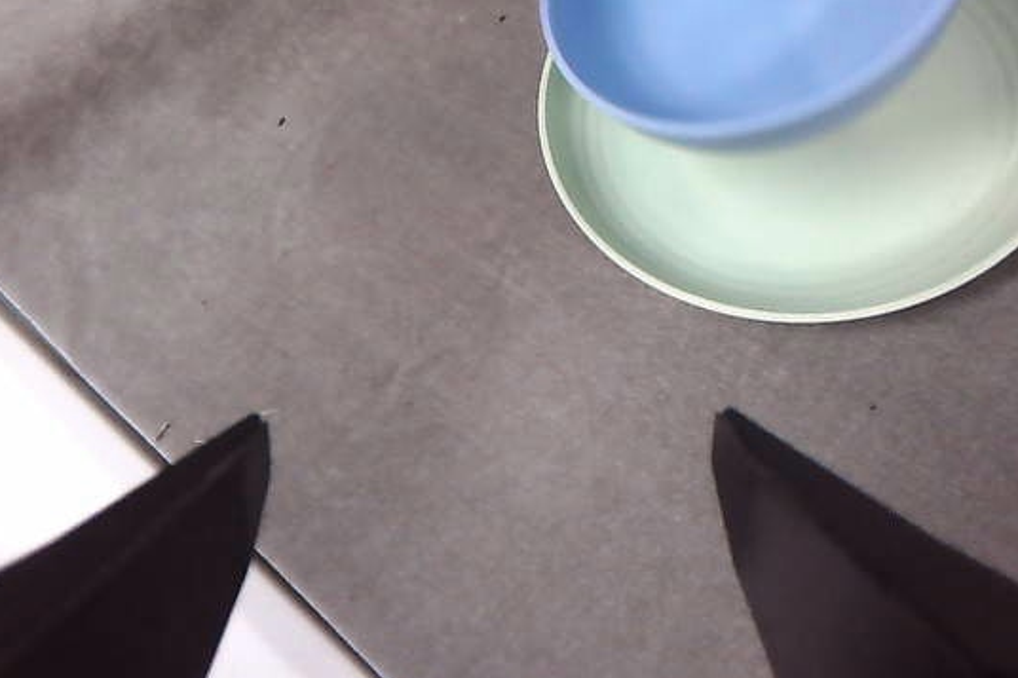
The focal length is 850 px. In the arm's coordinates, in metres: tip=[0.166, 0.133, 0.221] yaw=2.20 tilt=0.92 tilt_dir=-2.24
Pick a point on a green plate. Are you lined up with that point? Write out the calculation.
Green plate: pixel (874, 217)
Going straight down, the gripper lands at: (683, 596)
Error right in the picture ≈ 0.084 m
Error up in the picture ≈ 0.131 m
Picture right, in the arm's axes = (cos(yaw), sin(yaw)) = (cos(2.20), sin(2.20)) = (-0.589, 0.808)
Picture up, in the arm's axes = (-sin(yaw), cos(yaw)) = (-0.808, -0.589)
Move = error right × picture right + error up × picture up = 0.084 × (-0.589, 0.808) + 0.131 × (-0.808, -0.589) = (-0.155, -0.009) m
New position = tip + move = (0.166, 0.133) + (-0.155, -0.009) = (0.011, 0.124) m
Distance to move = √((-0.155)² + (-0.009)²) = 0.155 m
Lined up (within 0.02 m)? 0.155 ≥ 0.02, so no
